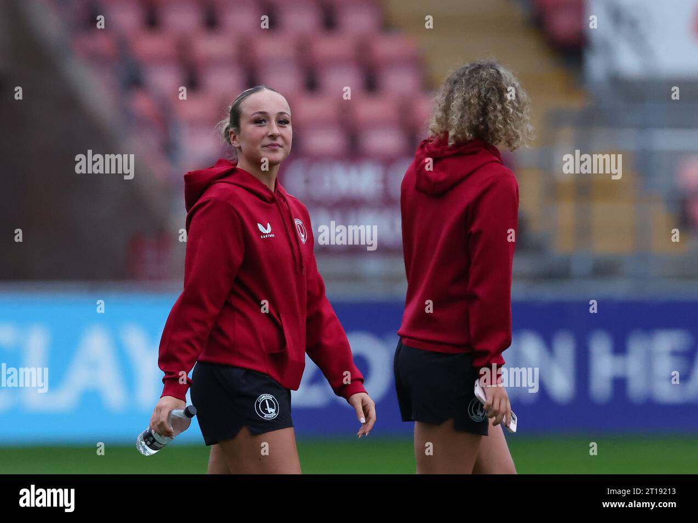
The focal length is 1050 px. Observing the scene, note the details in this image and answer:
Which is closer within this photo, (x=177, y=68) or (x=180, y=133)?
(x=180, y=133)

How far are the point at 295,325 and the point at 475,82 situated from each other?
2.79 feet

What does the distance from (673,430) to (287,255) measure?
4490mm

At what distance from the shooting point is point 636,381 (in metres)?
6.60

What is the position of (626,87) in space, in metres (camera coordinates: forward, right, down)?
(9.35, 2.46, -1.54)

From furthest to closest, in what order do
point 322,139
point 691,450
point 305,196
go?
point 322,139
point 305,196
point 691,450

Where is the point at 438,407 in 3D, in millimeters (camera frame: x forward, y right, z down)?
(2926, 247, 405)

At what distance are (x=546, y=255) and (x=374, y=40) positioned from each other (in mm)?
3905

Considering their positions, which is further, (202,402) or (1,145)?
(1,145)

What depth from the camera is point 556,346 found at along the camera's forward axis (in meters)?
6.61

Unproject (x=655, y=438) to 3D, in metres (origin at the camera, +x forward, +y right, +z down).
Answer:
(6.60, 1.92, 1.11)

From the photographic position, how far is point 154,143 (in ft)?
29.5

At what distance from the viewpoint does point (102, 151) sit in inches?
352

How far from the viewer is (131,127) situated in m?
8.94

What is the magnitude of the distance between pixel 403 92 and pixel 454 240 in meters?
7.42

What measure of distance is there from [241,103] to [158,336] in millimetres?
3681

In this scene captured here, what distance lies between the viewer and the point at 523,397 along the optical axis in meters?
6.55

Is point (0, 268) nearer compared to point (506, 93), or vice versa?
point (506, 93)

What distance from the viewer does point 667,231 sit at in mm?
8034

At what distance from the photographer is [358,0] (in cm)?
1076

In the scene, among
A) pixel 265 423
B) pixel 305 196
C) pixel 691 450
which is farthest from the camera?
pixel 305 196

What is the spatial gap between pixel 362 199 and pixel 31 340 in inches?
106

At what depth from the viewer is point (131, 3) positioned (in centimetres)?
1051
